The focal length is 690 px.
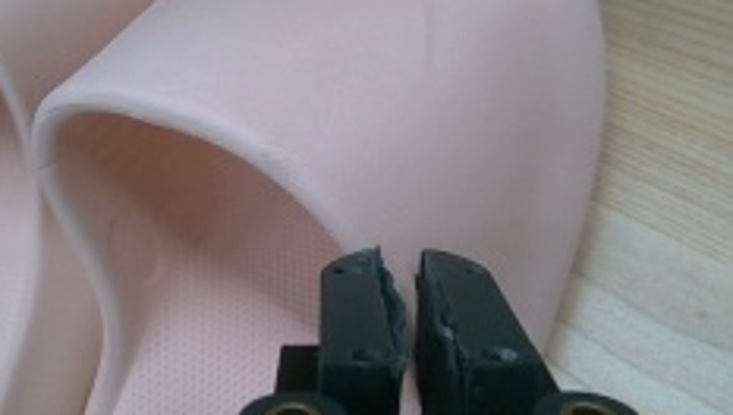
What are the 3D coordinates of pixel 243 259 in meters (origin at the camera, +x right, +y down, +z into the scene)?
(-0.031, 0.014, 0.174)

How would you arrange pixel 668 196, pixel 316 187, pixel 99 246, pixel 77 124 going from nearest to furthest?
pixel 316 187 → pixel 77 124 → pixel 99 246 → pixel 668 196

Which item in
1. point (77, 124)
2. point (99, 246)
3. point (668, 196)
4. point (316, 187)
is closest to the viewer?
point (316, 187)

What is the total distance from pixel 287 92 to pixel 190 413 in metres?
0.103

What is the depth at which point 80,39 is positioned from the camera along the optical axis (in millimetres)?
183

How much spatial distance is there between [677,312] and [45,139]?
0.132 meters

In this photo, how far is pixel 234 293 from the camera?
17.4cm

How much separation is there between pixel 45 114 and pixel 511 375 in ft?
0.250

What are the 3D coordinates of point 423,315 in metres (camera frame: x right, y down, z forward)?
(0.007, 0.014, 0.090)

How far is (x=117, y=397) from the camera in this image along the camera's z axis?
6.75 inches

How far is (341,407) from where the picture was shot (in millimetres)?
67

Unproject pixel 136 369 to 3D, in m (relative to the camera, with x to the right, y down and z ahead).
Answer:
(-0.058, 0.041, 0.168)

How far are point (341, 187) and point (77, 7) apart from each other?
129mm

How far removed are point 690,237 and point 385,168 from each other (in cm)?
9.4

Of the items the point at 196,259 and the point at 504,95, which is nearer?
the point at 504,95

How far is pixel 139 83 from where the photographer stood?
0.096 metres

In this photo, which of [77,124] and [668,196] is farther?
[668,196]

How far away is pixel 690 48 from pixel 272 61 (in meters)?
0.126

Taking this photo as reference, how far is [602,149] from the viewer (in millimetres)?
175

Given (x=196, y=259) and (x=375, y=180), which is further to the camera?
(x=196, y=259)

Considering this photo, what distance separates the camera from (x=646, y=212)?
0.541ft

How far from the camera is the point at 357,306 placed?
3.18 inches

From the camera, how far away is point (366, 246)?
9.3 centimetres
